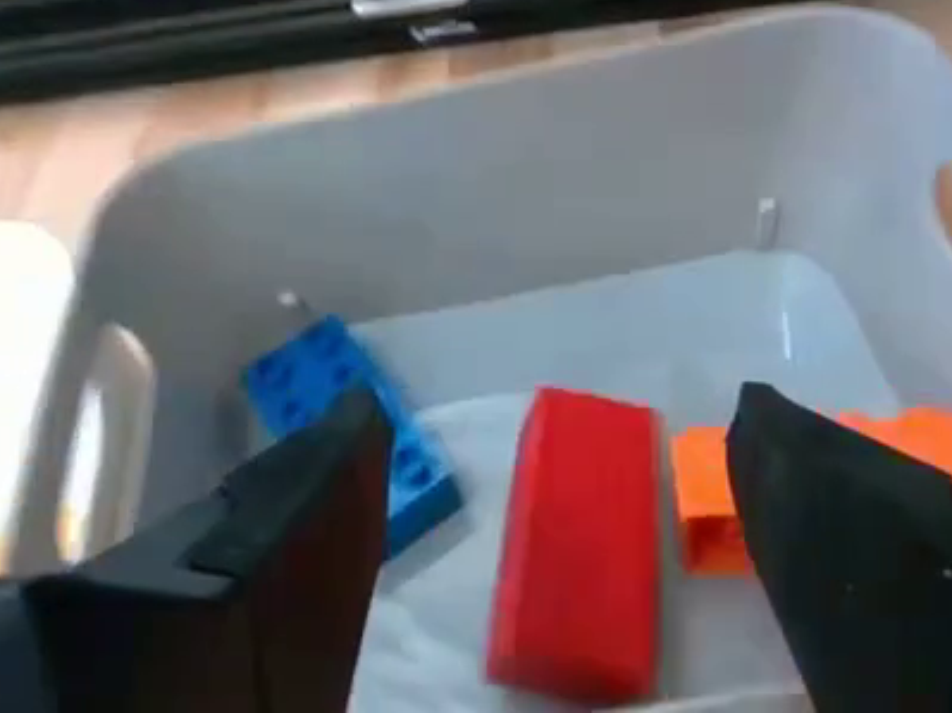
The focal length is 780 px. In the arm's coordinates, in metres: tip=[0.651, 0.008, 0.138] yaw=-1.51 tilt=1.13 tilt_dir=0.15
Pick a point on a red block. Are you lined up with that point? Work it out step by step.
Red block: pixel (573, 549)
Going straight down, the gripper lands at: (597, 612)
Error right in the image ≈ -0.004 m
Error up in the image ≈ 0.012 m
Image right, in the arm's axes = (cos(yaw), sin(yaw)) = (cos(-1.51), sin(-1.51)) = (0.061, -0.998)
Image up, in the arm's axes = (-sin(yaw), cos(yaw)) = (0.998, 0.061)
Move = error right * image right + error up * image up = -0.004 * (0.061, -0.998) + 0.012 * (0.998, 0.061) = (0.012, 0.005) m
Goal = tip + move = (0.651, 0.008) + (0.012, 0.005) = (0.663, 0.013) m
Length of the move = sqrt(0.012^2 + 0.005^2) = 0.013 m
Lined up (within 0.02 m)? 0.013 < 0.02, so yes
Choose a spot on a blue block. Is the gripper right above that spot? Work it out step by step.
Blue block: pixel (311, 368)
Going straight down, the gripper lands at: (597, 612)
Error right in the image ≈ -0.072 m
Error up in the image ≈ 0.071 m
Image right, in the arm's axes = (cos(yaw), sin(yaw)) = (cos(-1.51), sin(-1.51)) = (0.061, -0.998)
Image up, in the arm's axes = (-sin(yaw), cos(yaw)) = (0.998, 0.061)
Move = error right * image right + error up * image up = -0.072 * (0.061, -0.998) + 0.071 * (0.998, 0.061) = (0.066, 0.076) m
Goal = tip + move = (0.651, 0.008) + (0.066, 0.076) = (0.717, 0.084) m
Length of the move = sqrt(0.066^2 + 0.076^2) = 0.101 m
Lined up (within 0.02 m)? 0.101 >= 0.02, so no
